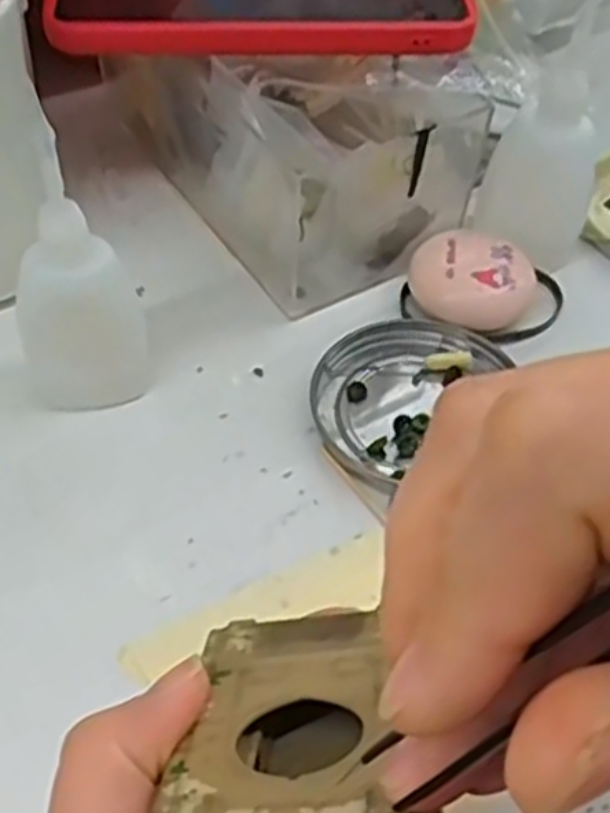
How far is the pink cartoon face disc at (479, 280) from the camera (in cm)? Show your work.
Edge pixels: (406, 280), (537, 280)
Physical span ~ 5.2 cm
Span in pixels = 537 - 406 = 131 px
Focal length ~ 950 px
Depth = focal length * physical span / span in pixels = 950 * 5.2 / 131 = 37.7 cm
